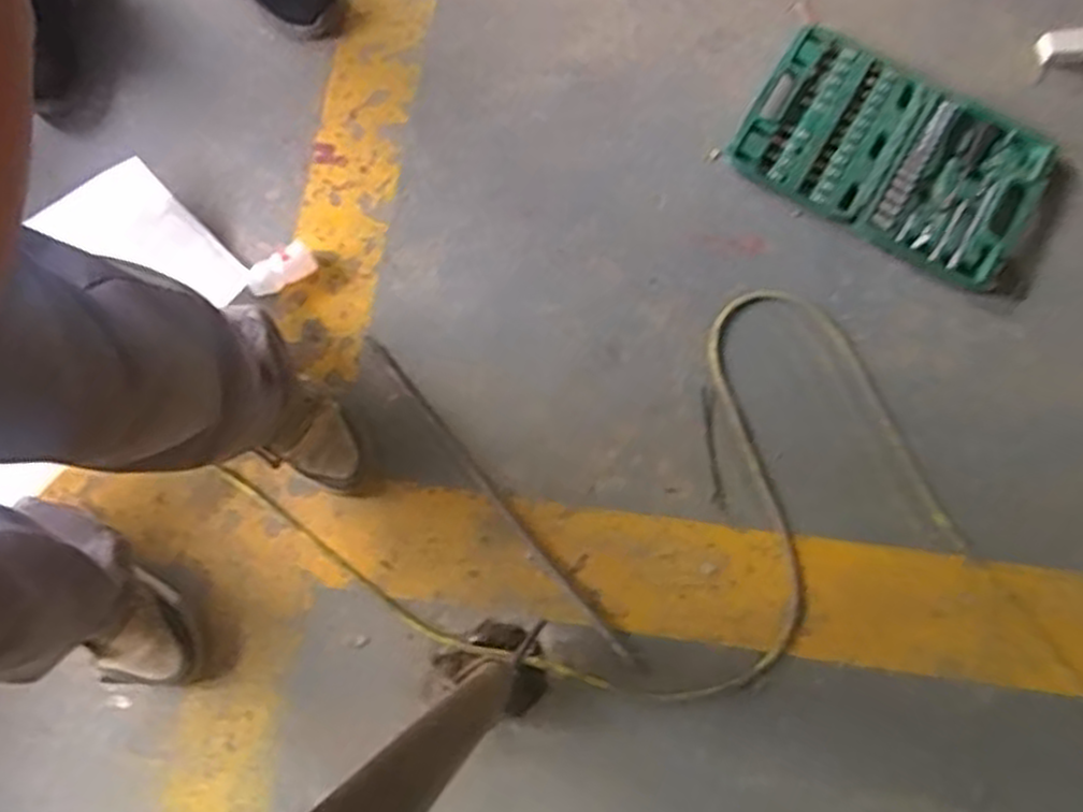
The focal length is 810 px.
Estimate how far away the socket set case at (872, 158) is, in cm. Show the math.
Endpoints: (761, 88), (1030, 224)
True span ≈ 41.1 cm
Span in the image = √((1030 - 761)² + (224 - 88)²) = 301 px
Distance = focal length · true span / span in the image = 810 · 41.1 / 301 = 110.6 cm
